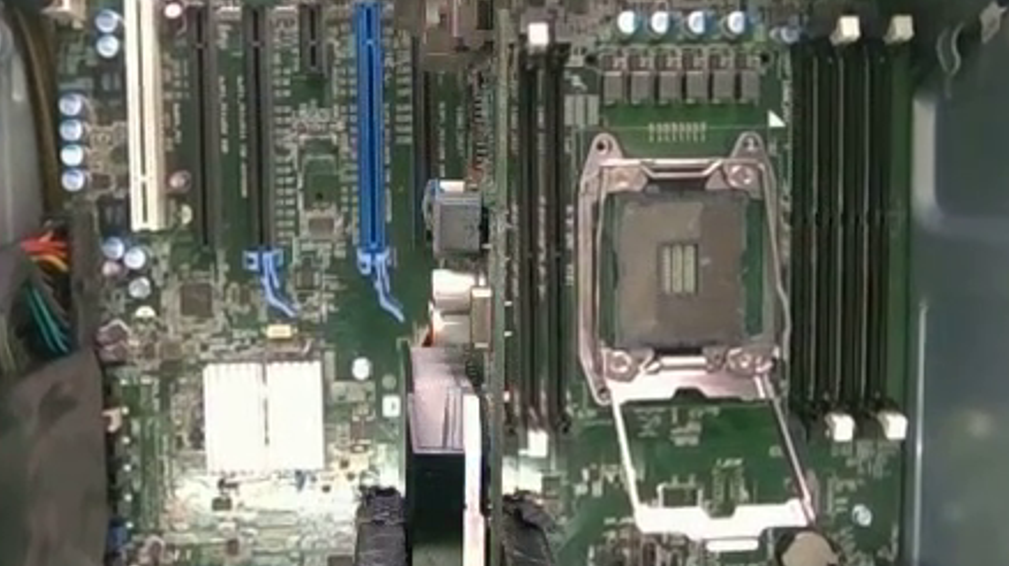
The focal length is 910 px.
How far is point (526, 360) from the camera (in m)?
0.345
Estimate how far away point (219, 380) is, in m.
0.340
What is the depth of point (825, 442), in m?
0.352
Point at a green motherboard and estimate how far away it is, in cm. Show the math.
Pixel: (272, 419)
Edges: (103, 236), (905, 222)
Apparent size = √((905 − 103)² + (236 − 222)²) = 802 px
Actual size ≈ 30.4 cm
Distance = focal length × actual size ÷ apparent size = 910 × 30.4 ÷ 802 = 34.5 cm
